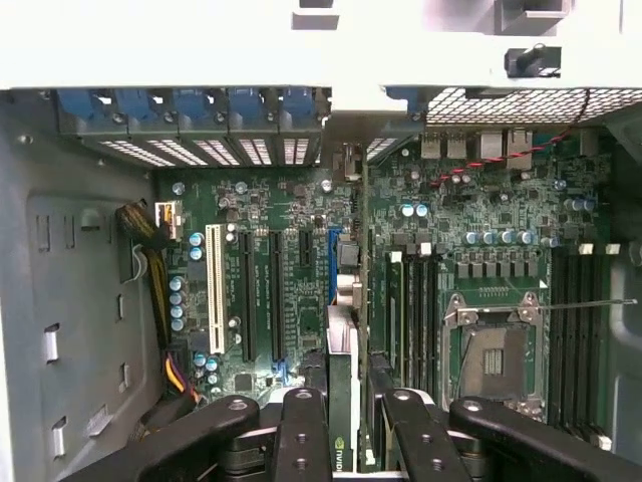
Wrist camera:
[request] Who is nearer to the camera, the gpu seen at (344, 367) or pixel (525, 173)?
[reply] gpu seen at (344, 367)
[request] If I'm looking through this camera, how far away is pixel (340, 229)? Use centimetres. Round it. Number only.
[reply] 28
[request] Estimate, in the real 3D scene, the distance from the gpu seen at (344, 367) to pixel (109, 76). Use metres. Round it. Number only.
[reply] 0.12
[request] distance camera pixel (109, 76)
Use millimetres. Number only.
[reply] 117
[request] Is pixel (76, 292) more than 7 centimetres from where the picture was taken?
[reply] Yep
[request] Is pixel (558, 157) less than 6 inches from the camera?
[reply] Nope
